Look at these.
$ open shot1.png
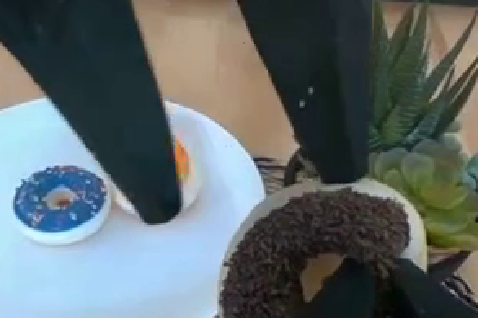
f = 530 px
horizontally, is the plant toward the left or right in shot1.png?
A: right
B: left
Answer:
A
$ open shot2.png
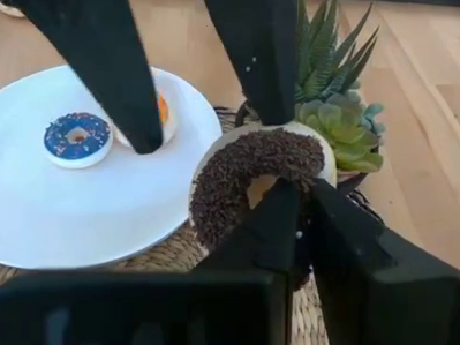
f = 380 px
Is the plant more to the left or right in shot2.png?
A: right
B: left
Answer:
A
